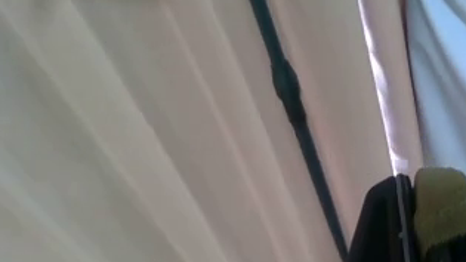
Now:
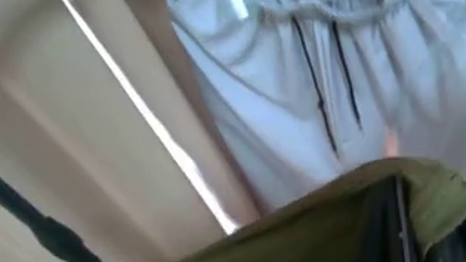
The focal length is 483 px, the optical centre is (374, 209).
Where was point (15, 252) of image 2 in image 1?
[221, 126]
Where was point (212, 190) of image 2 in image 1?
[389, 112]
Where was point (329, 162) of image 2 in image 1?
out of view
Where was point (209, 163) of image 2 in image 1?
[395, 83]
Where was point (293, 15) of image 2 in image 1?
out of view
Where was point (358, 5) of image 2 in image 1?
out of view
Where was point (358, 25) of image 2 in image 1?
out of view
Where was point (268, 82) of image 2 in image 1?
out of view
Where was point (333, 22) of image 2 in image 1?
out of view
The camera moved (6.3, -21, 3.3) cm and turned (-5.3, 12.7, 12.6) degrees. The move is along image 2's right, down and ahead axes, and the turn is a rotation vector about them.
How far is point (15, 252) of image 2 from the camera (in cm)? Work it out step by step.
Same point in image 1: (221, 126)
Lens distortion: too large to triangulate
Depth by eye ≈ 74.5 cm
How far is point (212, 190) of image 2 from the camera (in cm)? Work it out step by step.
Same point in image 1: (389, 112)
Lens distortion: small
Corrected for the turn = (389, 112) rotated by (5.3, -12.7, -12.6) degrees = (253, 73)
Shift in y = 73 − 190 = -117 px
Pixels from centre = 73 − 209 = -136 px
Depth = (focal length × move down − pixels from centre × move ahead) ÷ shift = (483 × (-21) − (-136) × 3.3) ÷ (-117) = (-10143 − (-448.8)) ÷ (-117) = -9694.2 ÷ (-117) = 82.9 cm
